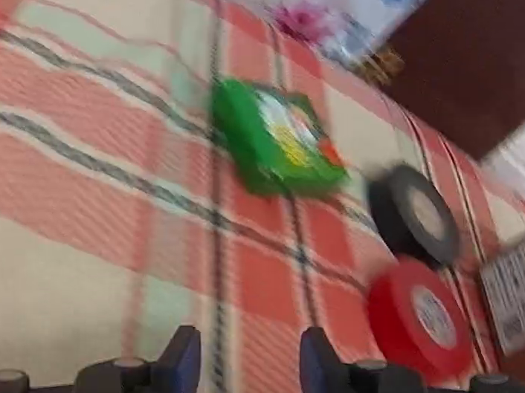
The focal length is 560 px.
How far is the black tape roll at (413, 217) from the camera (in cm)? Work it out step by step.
True size ≈ 7.0 cm
Opposite edges: (380, 170), (445, 268)
Apparent size = sqrt((445 - 380)^2 + (268 - 170)^2) = 118 px
Depth = focal length * true size / apparent size = 560 * 7.0 / 118 = 33.2 cm
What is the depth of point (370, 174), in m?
0.339
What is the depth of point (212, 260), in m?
0.207
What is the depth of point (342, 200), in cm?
29.9
